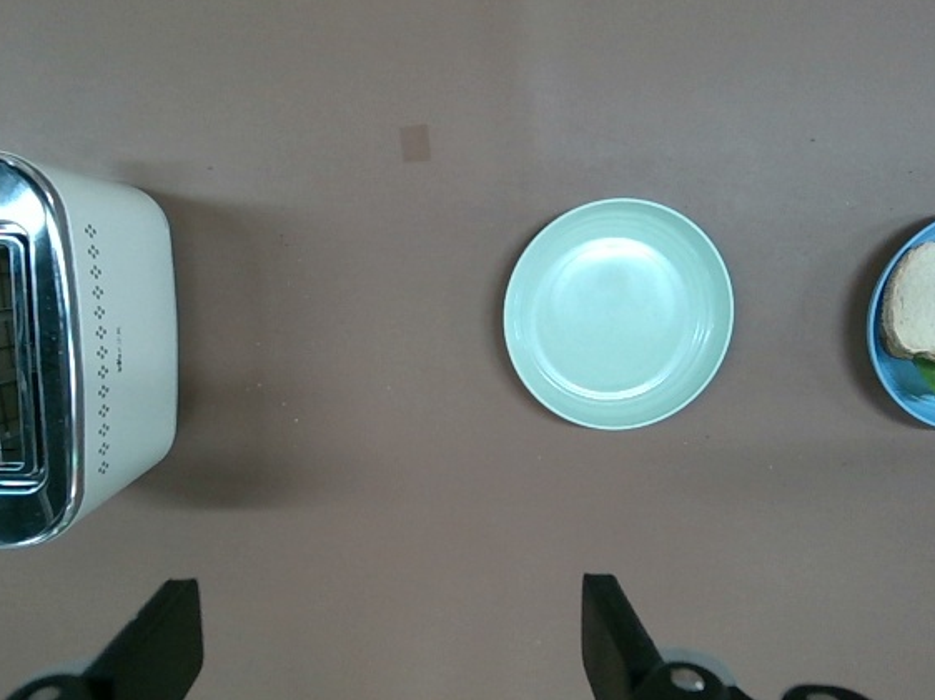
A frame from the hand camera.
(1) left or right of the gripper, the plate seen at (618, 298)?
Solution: Right.
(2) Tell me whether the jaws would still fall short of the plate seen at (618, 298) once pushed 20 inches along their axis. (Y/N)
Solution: N.
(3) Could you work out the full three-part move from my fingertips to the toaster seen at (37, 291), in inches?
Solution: 9.0 inches left / 3.0 inches up / 8.9 inches forward.
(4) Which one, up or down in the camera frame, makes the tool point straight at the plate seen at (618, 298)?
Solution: Up.
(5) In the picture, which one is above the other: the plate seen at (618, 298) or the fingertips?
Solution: The plate seen at (618, 298).
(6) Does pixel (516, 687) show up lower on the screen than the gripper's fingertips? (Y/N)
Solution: Y.
